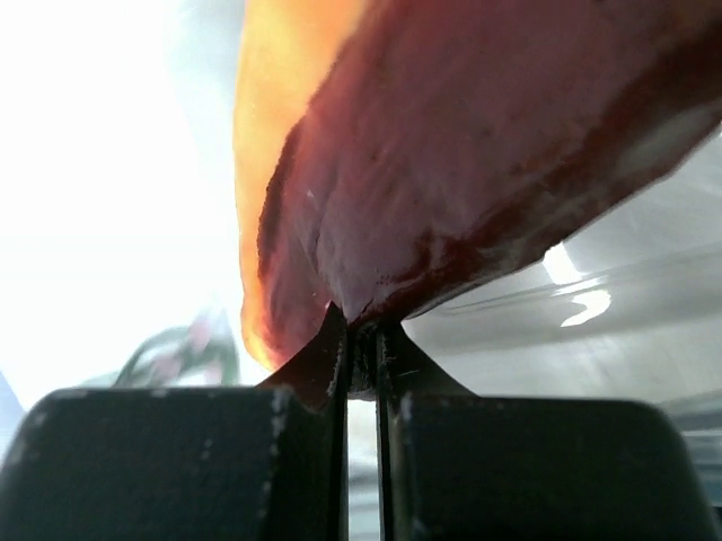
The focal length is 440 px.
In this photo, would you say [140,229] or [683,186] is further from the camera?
[140,229]

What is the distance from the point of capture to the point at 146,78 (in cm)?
42.2

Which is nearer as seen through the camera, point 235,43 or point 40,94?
point 235,43

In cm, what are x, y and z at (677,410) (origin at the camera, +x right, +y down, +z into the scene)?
(20.5, 9.5, 26.9)

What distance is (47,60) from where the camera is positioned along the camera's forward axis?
0.488 meters

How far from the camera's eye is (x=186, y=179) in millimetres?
425

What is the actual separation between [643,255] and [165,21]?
43.9 centimetres

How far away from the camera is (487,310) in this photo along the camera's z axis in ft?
1.028

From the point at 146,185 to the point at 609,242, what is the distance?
17.08 inches

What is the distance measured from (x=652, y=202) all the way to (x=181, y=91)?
1.305ft

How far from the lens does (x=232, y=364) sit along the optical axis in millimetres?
450

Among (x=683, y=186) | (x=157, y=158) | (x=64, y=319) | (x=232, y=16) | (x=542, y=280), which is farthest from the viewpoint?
(x=64, y=319)

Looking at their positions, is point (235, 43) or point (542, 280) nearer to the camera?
point (542, 280)

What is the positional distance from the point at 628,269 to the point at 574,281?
0.106 ft

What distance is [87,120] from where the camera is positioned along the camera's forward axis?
0.476 m

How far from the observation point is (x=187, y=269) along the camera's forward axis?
1.481ft

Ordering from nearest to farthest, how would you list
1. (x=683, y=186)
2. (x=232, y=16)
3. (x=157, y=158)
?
1. (x=683, y=186)
2. (x=232, y=16)
3. (x=157, y=158)

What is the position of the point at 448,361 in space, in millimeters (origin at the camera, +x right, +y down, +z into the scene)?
(68, 75, 335)

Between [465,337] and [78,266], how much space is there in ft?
1.621

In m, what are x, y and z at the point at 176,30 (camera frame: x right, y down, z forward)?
(-0.169, -0.214, 0.391)

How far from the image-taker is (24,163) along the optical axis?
55.3cm

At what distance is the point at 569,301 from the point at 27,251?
686 millimetres

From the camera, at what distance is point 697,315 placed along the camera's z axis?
252mm
